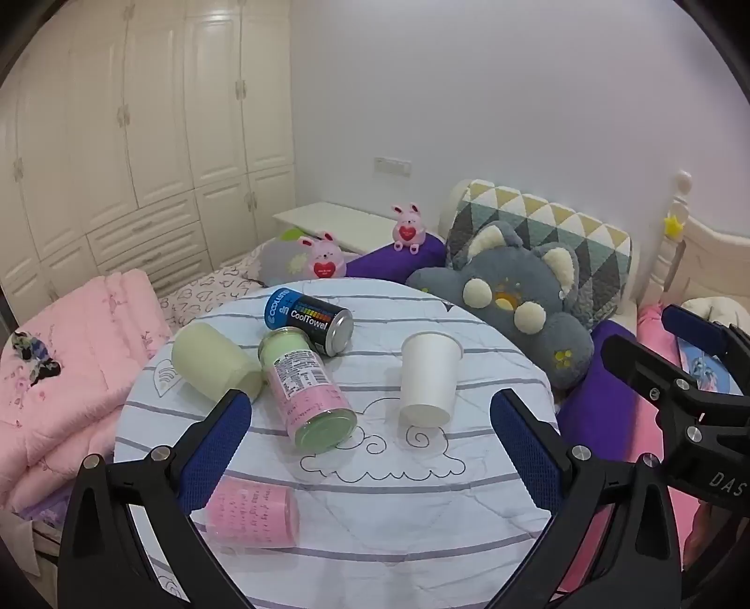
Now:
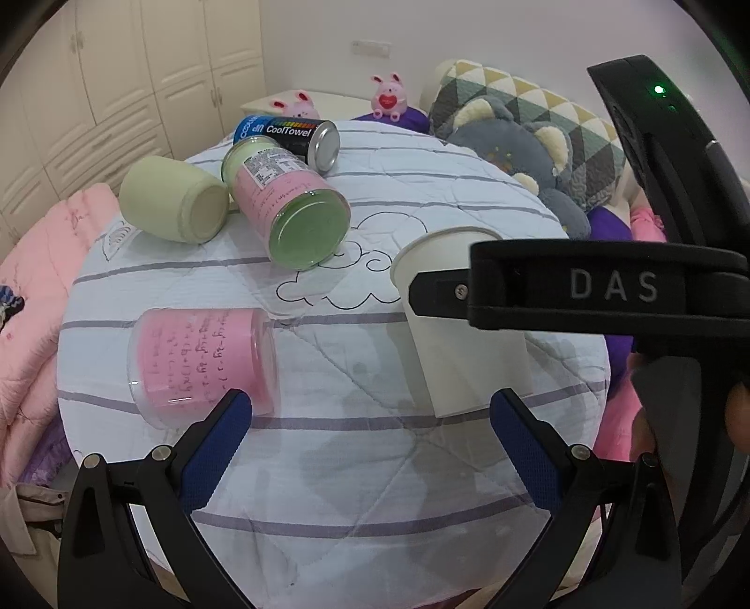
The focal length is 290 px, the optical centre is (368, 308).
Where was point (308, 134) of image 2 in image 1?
[325, 327]
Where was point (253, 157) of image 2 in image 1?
[281, 360]
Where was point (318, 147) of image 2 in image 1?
[335, 334]
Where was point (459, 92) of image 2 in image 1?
[473, 217]
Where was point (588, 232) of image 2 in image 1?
[591, 353]
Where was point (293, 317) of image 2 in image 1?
[311, 484]
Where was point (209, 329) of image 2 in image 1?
[258, 501]
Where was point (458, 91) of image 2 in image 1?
[473, 216]
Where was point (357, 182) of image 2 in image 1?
[367, 364]
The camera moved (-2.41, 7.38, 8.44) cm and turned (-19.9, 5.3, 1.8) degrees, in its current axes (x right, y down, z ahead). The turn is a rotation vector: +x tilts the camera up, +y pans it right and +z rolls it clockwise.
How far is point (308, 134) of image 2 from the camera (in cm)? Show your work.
Match in image 1: (325, 327)
Lens distortion: too large to triangulate
Depth ≈ 24.3 cm
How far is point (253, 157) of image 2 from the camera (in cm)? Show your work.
Match in image 1: (281, 360)
Lens distortion: too large to triangulate
Depth ≈ 19.7 cm
